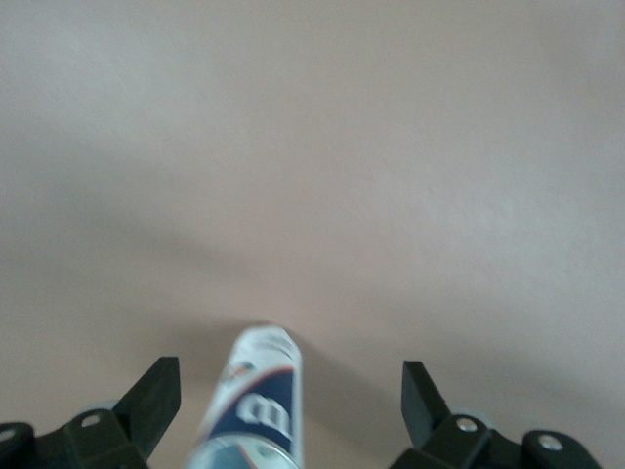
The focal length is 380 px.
In which direction and by how much should the end effector translate sideways to align with the can? 3.4cm left
In the approach direction, what's the distance between the fingertips and the can? 8.7cm
To have my jaws aim straight at the can, which way in my camera view: up or down? down
